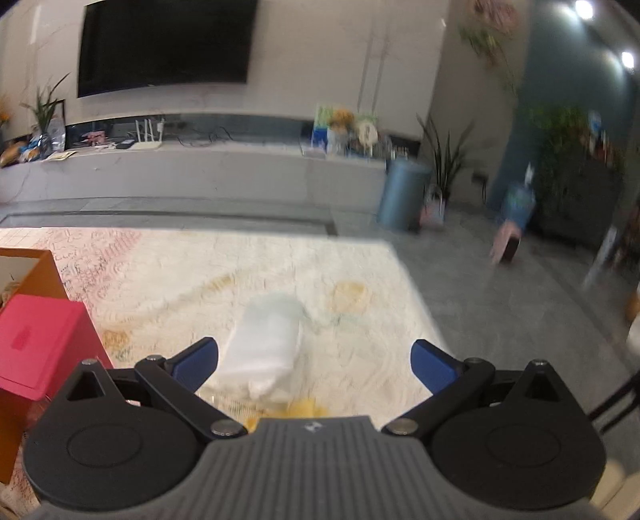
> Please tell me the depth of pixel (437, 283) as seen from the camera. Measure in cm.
About 128.4 cm.
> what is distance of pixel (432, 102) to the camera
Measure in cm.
Depth: 167.1 cm.
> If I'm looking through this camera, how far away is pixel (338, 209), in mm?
The depth is 1780 mm.
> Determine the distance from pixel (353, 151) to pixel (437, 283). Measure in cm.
About 95.2 cm apart.
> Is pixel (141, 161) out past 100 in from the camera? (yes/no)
no
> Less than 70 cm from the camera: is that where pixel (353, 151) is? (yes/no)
no
